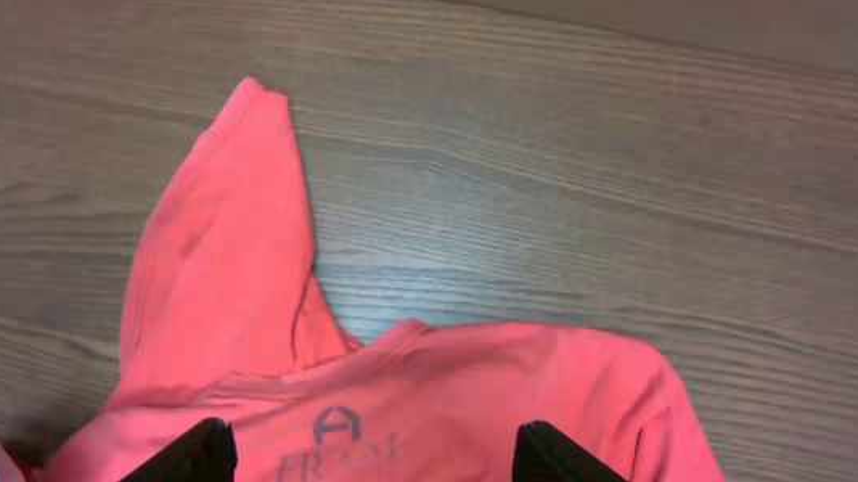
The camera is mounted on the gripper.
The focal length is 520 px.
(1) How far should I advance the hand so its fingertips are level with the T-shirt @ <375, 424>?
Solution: 0.245 m
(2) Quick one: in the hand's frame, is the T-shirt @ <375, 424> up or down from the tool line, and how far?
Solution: 0.218 m down
